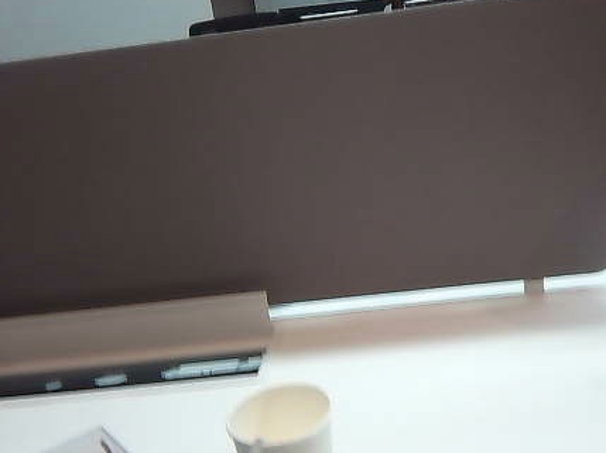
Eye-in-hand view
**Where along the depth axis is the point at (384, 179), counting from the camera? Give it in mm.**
725 mm.

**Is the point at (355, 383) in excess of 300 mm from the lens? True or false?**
True.

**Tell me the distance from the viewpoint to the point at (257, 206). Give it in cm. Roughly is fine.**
75 cm.

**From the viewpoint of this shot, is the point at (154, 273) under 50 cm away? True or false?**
False.

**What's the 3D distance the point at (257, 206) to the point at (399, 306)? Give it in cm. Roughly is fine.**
21 cm.

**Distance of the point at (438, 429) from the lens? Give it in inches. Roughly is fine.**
21 in.

